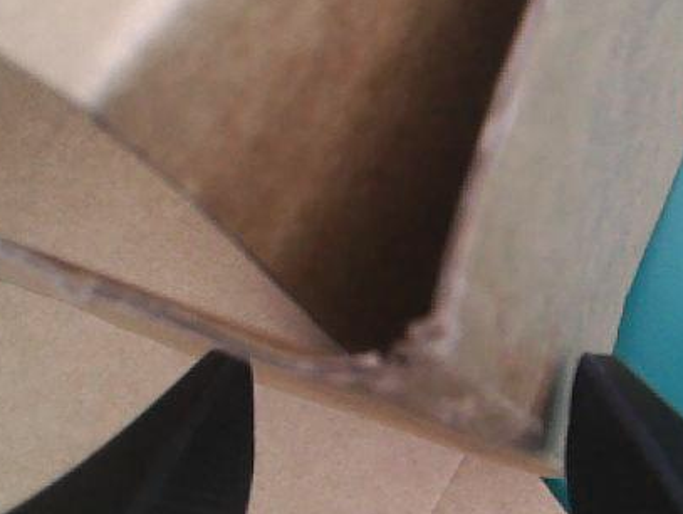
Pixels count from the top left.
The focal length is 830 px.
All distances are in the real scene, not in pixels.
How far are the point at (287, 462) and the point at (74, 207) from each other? Around 13.0cm
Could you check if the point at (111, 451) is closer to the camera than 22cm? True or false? True
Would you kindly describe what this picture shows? It shows a close-up of what looks like an open brown cardboard box with its flaps spread, with two black gripper fingers at the bottom and a teal area on the right.
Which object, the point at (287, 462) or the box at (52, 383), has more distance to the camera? The box at (52, 383)
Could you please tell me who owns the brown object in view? I'm sorry, but I can't tell who owns it from the photo.
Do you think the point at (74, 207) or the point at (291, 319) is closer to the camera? The point at (291, 319)
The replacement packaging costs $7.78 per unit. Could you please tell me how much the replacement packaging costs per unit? The replacement packaging costs $7.78 per unit.
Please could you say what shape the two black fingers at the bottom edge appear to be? They look like tapered wedges, each narrowing towards a blunt, rounded tip.
